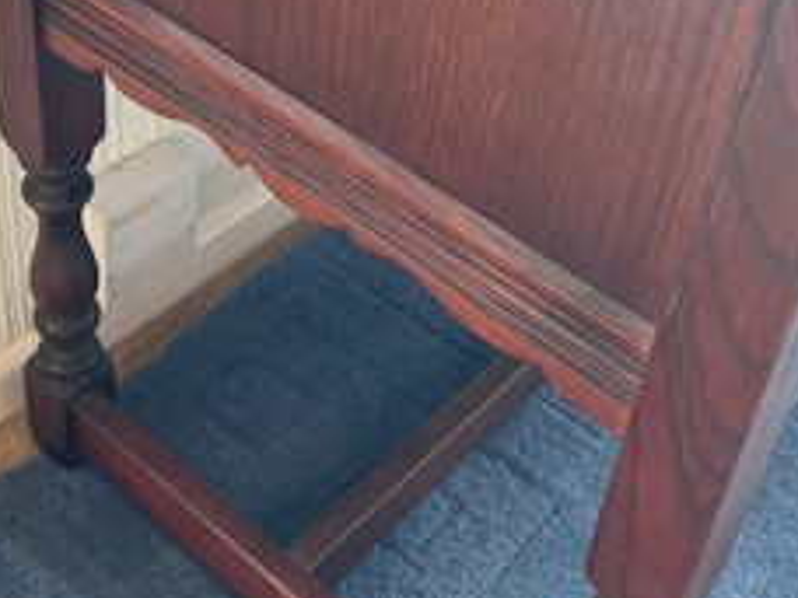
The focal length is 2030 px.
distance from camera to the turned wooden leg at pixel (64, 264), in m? 1.090 m
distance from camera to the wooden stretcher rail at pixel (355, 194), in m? 0.870 m
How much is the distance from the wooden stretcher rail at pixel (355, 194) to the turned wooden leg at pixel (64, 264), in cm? 28.2 cm
